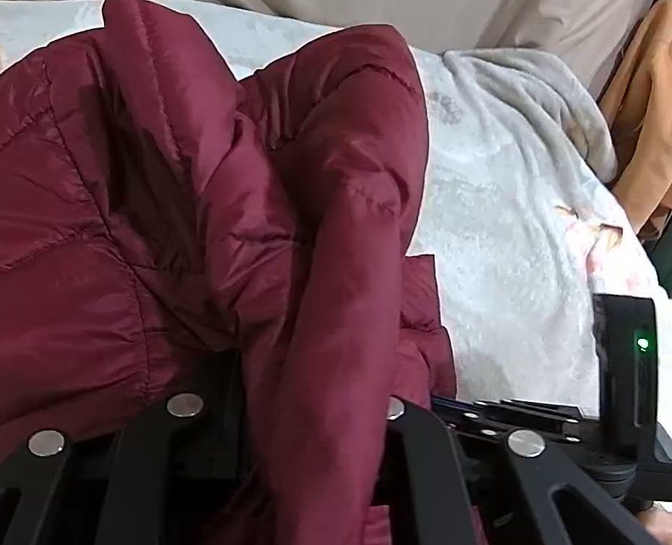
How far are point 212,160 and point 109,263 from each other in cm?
4.9

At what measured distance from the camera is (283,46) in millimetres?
465

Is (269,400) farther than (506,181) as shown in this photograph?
No

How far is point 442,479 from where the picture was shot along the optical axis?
0.225 feet

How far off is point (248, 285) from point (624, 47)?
847 millimetres

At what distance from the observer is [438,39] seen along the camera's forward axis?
2.042 feet

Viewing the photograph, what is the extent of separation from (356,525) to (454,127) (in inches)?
21.09

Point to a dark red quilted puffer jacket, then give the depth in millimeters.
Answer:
(79, 237), 125 millimeters

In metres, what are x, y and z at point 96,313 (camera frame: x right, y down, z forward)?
(-0.069, 0.014, 0.122)

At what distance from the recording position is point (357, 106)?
0.355 feet

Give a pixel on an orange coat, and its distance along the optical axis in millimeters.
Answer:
[665,118], 582 millimeters

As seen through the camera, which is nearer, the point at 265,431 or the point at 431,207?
the point at 265,431

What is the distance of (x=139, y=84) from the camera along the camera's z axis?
0.356 feet

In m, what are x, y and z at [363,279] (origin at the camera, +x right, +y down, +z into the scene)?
(0.005, 0.001, 0.091)

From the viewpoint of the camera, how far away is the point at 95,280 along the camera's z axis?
0.124 metres

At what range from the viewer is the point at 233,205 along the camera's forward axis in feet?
0.337

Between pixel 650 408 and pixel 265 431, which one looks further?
pixel 650 408

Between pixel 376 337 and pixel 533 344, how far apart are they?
349mm

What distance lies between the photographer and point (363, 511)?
0.073 meters
